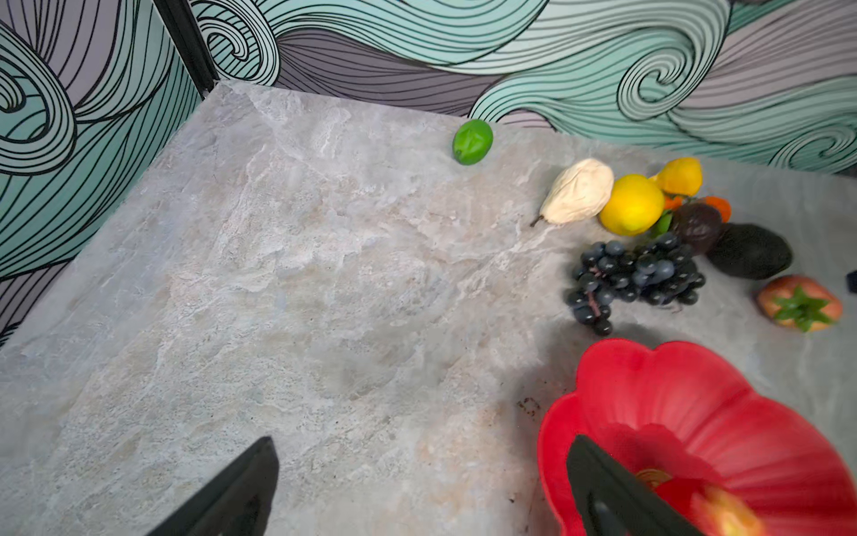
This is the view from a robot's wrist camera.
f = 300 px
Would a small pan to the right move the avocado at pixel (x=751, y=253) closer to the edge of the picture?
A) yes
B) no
B)
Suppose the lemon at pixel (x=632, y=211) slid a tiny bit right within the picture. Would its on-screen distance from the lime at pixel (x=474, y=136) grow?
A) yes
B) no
A)
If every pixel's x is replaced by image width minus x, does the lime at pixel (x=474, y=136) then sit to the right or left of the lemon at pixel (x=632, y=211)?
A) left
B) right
B)
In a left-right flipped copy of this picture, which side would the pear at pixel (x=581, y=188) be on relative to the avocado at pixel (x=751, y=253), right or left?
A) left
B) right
B)
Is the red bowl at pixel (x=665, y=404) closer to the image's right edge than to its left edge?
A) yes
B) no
A)
